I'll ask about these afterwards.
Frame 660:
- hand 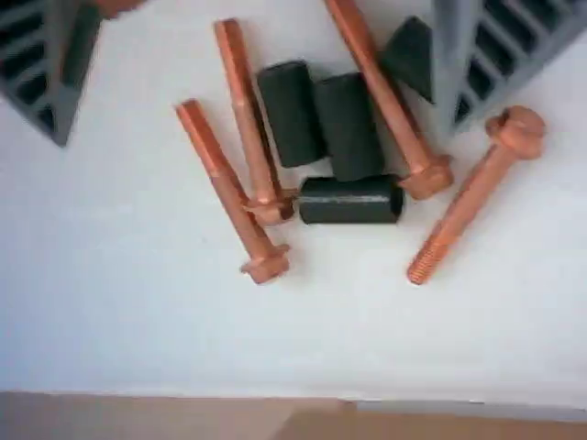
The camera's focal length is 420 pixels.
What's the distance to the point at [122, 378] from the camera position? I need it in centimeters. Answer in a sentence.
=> Along the camera's viewing axis, the point at [122, 378] is 23.2 cm out.
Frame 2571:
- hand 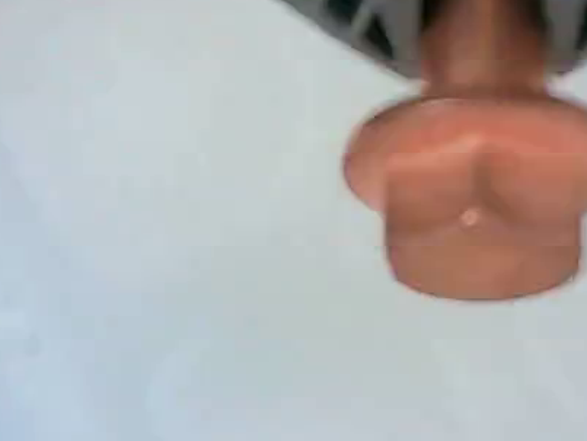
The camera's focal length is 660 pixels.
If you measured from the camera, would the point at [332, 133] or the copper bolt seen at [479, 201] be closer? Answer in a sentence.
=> Of the point at [332, 133] and the copper bolt seen at [479, 201], the camera is closer to the copper bolt seen at [479, 201].
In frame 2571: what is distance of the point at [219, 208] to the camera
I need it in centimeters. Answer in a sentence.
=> The point at [219, 208] lies at roughly 23.9 cm from the camera.
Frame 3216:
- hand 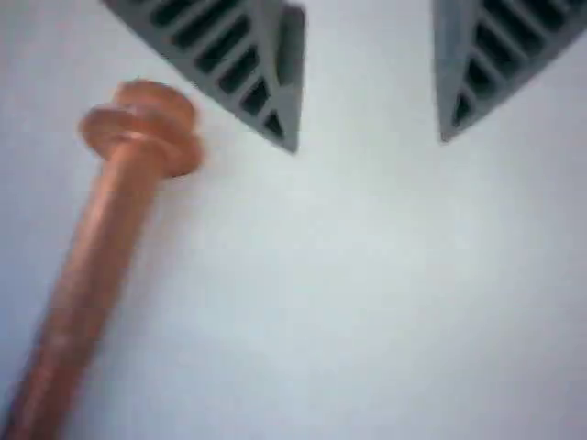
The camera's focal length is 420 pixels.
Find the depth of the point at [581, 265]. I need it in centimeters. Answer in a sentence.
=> From the lens, the point at [581, 265] is about 16.9 cm away.
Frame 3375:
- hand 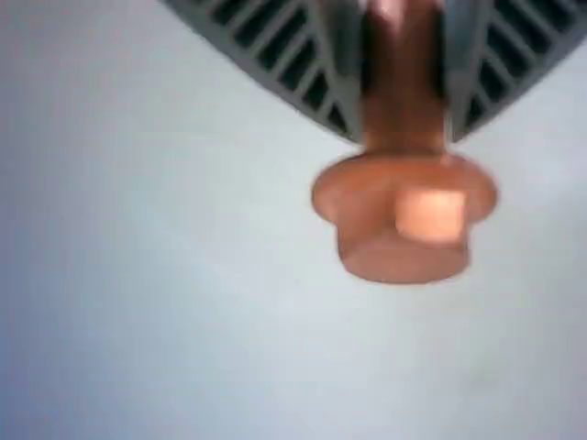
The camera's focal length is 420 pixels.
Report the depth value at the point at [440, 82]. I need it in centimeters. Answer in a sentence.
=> The point at [440, 82] lies at roughly 7.7 cm from the camera.
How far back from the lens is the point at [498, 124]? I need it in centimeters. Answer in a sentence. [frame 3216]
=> The image puts the point at [498, 124] at a depth of 15.0 cm.
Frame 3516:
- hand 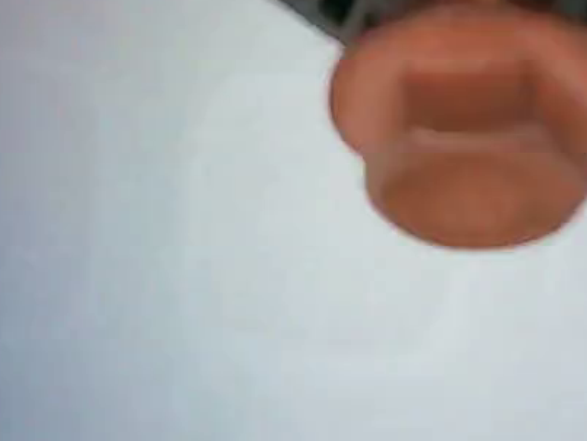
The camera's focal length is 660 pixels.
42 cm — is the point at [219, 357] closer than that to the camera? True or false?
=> True.
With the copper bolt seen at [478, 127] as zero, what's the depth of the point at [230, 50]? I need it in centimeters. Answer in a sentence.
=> The difference in camera distance, the point at [230, 50] minus the copper bolt seen at [478, 127], is 18.8 cm.
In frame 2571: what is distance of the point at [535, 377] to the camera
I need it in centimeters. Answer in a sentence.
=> The z-distance from the camera to the point at [535, 377] is 25.2 cm.
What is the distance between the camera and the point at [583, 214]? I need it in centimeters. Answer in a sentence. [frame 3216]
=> The distance from the camera to the point at [583, 214] is 16.0 cm.
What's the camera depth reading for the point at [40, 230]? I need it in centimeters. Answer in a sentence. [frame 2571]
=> The estimated depth of the point at [40, 230] from the camera is 23.5 cm.
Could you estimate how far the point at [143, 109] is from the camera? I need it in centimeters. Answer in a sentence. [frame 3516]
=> The z-distance from the camera to the point at [143, 109] is 25.7 cm.
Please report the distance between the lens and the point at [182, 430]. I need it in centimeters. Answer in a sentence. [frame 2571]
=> In camera coordinates, the point at [182, 430] has a depth of 24.3 cm.
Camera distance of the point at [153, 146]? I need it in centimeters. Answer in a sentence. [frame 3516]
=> The distance between the camera and the point at [153, 146] comes out to 25.9 cm.
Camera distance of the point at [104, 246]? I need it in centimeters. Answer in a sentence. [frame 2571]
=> The point at [104, 246] has a depth from the camera of 23.7 cm.
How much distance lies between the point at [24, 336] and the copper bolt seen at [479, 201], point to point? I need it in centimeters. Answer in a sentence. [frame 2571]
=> distance from the point at [24, 336] to the copper bolt seen at [479, 201] is roughly 20.1 cm
